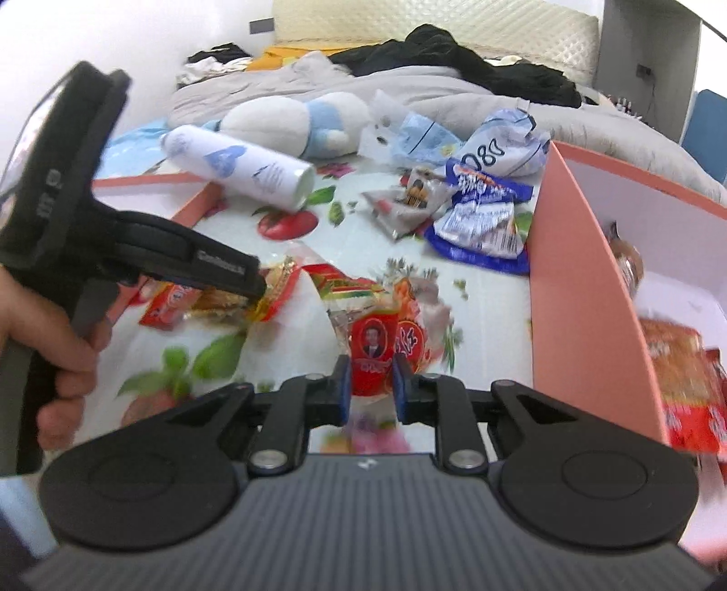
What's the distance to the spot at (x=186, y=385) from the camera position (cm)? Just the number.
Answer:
20.3
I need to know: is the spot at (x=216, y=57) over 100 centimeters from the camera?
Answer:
yes
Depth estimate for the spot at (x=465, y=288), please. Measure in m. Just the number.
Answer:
0.286
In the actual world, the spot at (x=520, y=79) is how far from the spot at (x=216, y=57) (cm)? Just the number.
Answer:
167.2
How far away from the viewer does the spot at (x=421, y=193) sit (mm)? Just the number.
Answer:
346
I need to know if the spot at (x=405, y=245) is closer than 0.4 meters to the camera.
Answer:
yes
